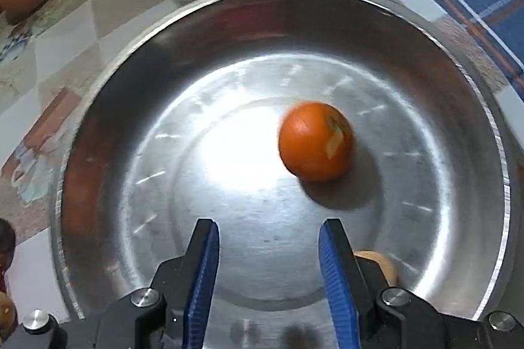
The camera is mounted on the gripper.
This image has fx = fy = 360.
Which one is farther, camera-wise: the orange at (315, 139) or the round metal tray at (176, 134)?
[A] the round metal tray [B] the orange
[A] the round metal tray
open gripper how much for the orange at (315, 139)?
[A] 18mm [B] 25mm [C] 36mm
[C] 36mm
